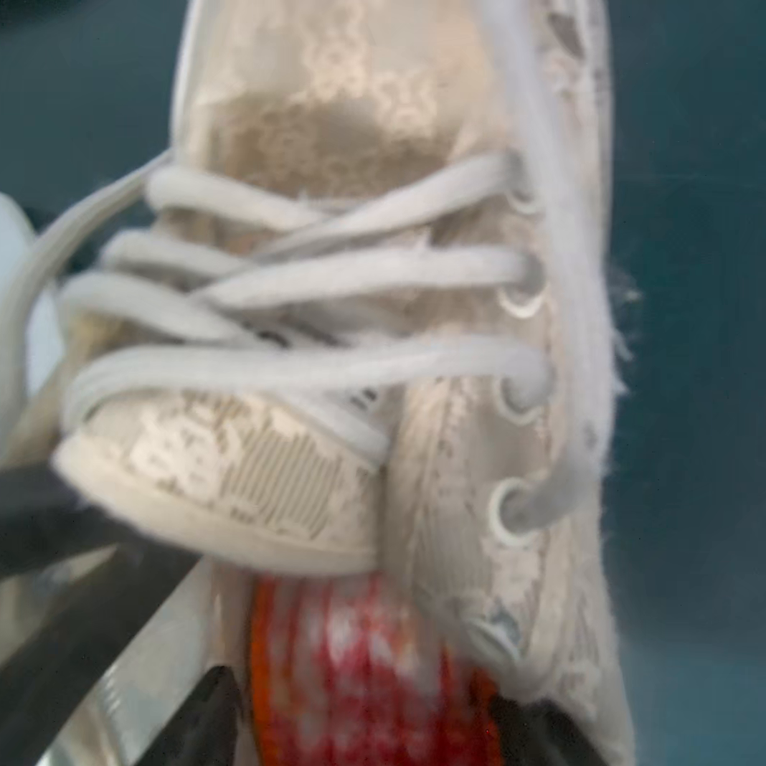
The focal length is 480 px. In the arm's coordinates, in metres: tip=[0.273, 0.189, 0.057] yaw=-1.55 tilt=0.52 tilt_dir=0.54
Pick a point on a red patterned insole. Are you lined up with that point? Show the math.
Red patterned insole: pixel (371, 708)
Going straight down, the gripper lands at: (354, 698)
Error right in the image ≈ 0.005 m
Error up in the image ≈ 0.003 m
Image right, in the arm's axes = (cos(yaw), sin(yaw)) = (cos(-1.55), sin(-1.55)) = (0.021, -1.000)
Image up, in the arm's axes = (-sin(yaw), cos(yaw)) = (1.000, 0.021)
Move = error right × image right + error up × image up = 0.005 × (0.021, -1.000) + 0.003 × (1.000, 0.021) = (0.003, -0.005) m
New position = tip + move = (0.273, 0.189) + (0.003, -0.005) = (0.276, 0.184) m
Length of the move = √(0.003² + (-0.005)²) = 0.006 m
Lined up (within 0.02 m)? 0.006 < 0.02, so yes
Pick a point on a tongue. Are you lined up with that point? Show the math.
Tongue: pixel (224, 485)
Going straight down, the gripper lands at: (354, 698)
Error right in the image ≈ -0.009 m
Error up in the image ≈ 0.043 m
Image right, in the arm's axes = (cos(yaw), sin(yaw)) = (cos(-1.55), sin(-1.55)) = (0.021, -1.000)
Image up, in the arm's axes = (-sin(yaw), cos(yaw)) = (1.000, 0.021)
Move = error right × image right + error up × image up = -0.009 × (0.021, -1.000) + 0.043 × (1.000, 0.021) = (0.043, 0.010) m
New position = tip + move = (0.273, 0.189) + (0.043, 0.010) = (0.316, 0.199) m
Length of the move = √(0.043² + 0.010²) = 0.044 m
Lined up (within 0.02 m)? 0.044 ≥ 0.02, so no
